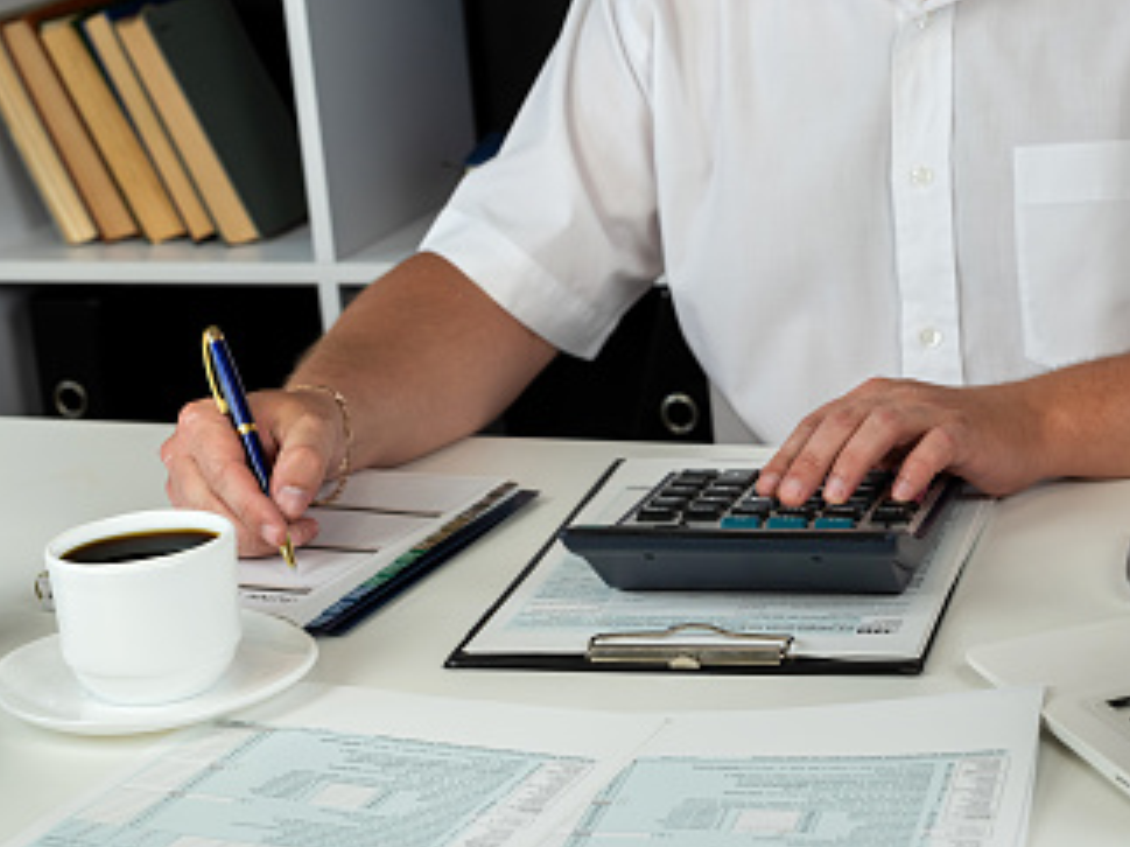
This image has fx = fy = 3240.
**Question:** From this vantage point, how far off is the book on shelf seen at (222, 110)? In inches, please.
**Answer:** Roughly 103.8 in from the viewpoint.

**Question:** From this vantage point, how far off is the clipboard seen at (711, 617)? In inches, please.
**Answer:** Roughly 60.1 in from the viewpoint.

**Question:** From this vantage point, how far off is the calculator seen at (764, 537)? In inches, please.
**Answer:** Roughly 60.0 in from the viewpoint.

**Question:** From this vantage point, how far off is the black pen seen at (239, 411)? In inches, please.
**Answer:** Roughly 65.2 in from the viewpoint.

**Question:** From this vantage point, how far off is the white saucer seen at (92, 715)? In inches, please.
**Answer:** Roughly 56.3 in from the viewpoint.

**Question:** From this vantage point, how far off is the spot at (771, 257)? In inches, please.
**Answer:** Roughly 81.1 in from the viewpoint.

